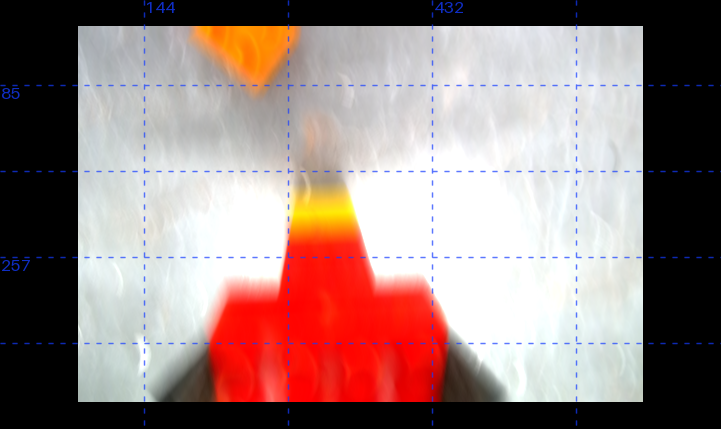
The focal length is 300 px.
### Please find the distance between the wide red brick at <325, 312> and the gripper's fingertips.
0.6 inches

